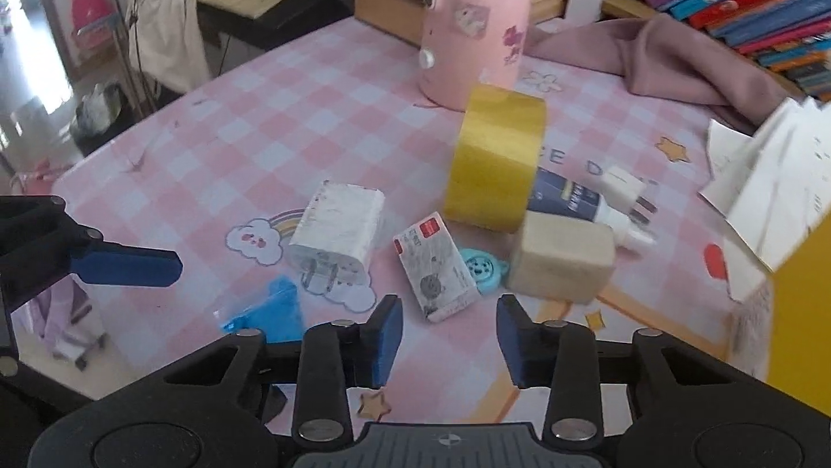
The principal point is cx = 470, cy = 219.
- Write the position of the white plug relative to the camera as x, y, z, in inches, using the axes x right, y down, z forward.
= 4.7, -0.5, 10.7
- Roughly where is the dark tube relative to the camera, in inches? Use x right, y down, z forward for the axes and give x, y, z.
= 2.8, -0.1, 9.8
